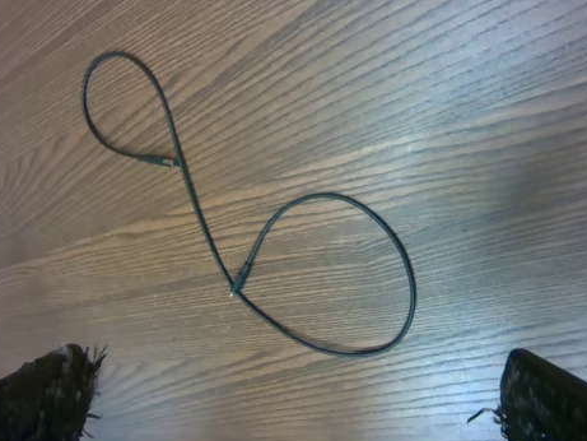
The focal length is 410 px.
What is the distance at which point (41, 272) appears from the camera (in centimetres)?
54.8

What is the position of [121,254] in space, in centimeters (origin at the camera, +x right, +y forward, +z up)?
(-19.6, 47.5, -3.8)

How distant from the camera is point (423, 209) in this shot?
1.049 ft

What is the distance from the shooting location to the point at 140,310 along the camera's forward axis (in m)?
0.485

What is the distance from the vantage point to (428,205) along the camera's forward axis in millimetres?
318

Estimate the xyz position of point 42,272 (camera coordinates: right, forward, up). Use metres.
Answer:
(-0.329, 0.547, -0.068)

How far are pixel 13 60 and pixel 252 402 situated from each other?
0.469m

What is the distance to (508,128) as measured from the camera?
0.281 m

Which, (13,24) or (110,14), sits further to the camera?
(13,24)

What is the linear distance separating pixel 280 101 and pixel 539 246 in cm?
22.9

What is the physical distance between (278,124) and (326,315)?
6.98 inches

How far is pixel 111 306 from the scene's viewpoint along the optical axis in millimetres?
505

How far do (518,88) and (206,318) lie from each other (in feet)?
1.165

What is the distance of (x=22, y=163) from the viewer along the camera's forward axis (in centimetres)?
51.1

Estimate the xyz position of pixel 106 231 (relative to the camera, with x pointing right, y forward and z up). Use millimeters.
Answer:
(-214, 476, -12)

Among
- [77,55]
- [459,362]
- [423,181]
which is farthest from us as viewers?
[77,55]

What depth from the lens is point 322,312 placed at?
1.251 ft

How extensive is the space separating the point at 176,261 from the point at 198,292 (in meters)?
0.040

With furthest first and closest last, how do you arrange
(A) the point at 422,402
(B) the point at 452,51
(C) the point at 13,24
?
(C) the point at 13,24, (A) the point at 422,402, (B) the point at 452,51

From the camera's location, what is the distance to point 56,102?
0.461m

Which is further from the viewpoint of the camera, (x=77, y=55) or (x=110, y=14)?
(x=77, y=55)

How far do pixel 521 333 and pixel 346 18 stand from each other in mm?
274

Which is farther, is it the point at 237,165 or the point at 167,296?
the point at 167,296
